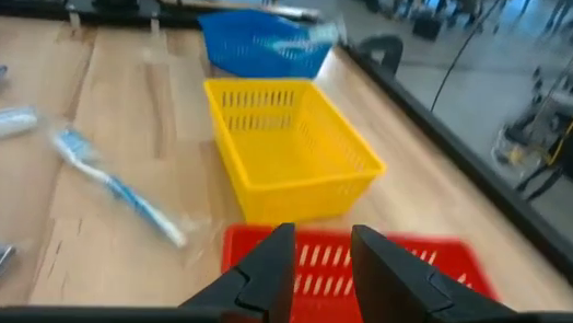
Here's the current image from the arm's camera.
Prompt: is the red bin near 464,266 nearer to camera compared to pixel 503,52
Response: Yes

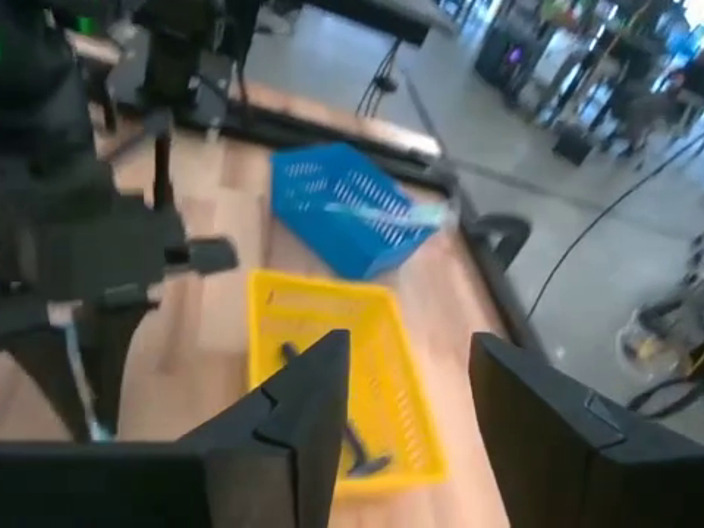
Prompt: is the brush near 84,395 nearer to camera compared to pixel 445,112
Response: Yes

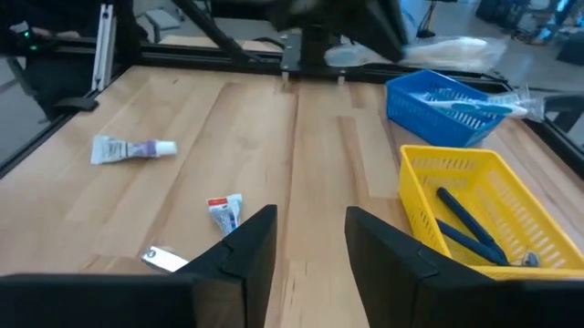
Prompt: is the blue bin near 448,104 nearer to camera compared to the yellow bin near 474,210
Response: No

